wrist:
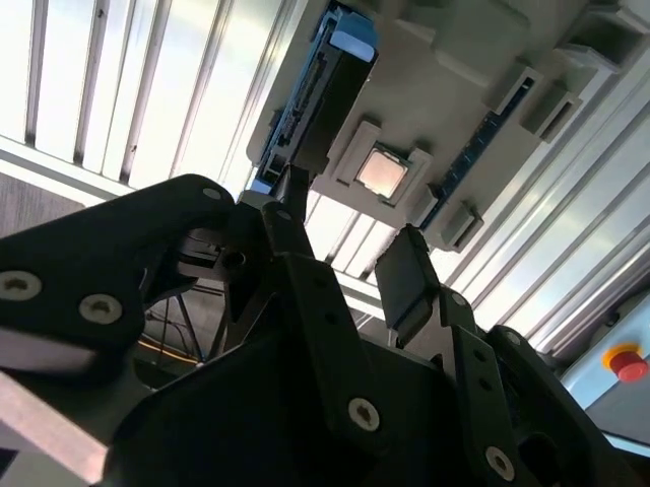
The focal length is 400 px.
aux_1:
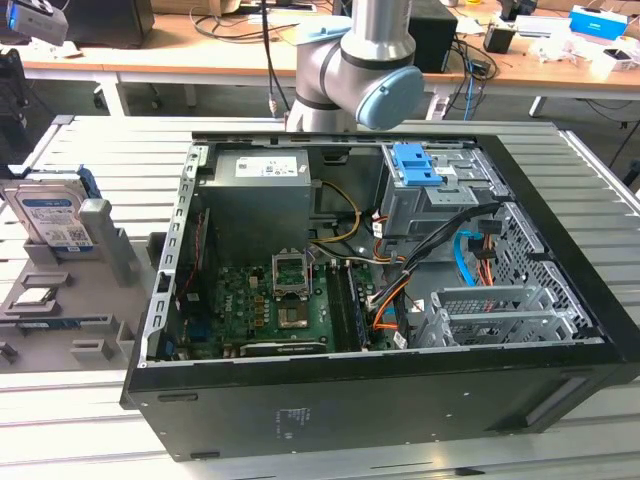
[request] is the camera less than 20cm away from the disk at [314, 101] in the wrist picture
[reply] Yes
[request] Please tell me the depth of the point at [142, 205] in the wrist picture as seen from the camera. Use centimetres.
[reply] Approx. 8.9cm
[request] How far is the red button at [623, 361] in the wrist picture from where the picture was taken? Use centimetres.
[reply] Approx. 38.2cm
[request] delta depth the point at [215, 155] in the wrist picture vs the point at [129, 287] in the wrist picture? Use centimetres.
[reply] Approx. 27.2cm
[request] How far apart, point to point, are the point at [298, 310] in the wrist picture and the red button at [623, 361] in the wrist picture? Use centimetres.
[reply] Approx. 43.4cm
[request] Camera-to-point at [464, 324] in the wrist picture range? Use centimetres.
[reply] Approx. 10.9cm
